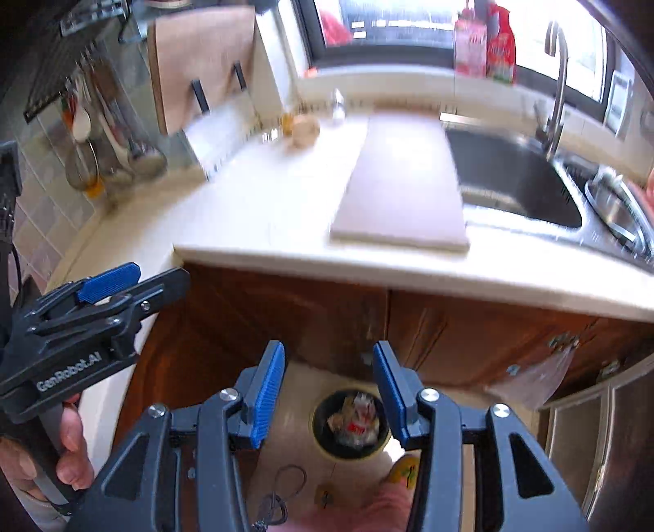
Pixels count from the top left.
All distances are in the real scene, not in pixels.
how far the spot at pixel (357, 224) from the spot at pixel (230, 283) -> about 27.1 centimetres
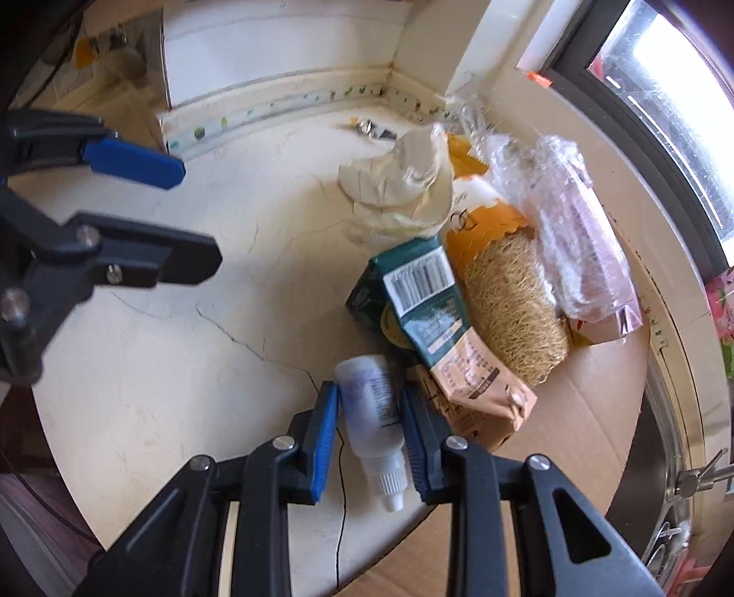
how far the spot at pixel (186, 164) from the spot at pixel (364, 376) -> about 21.7 centimetres
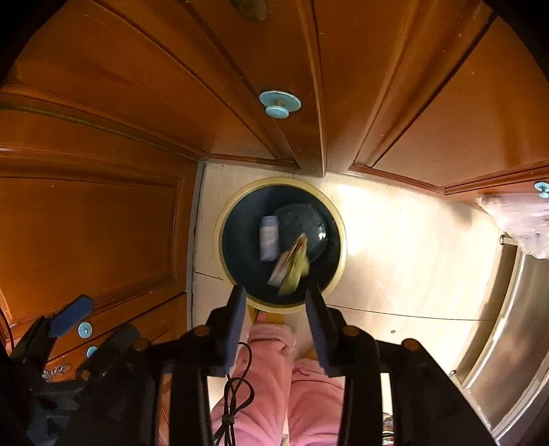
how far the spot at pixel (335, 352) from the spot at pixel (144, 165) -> about 48.3 centimetres
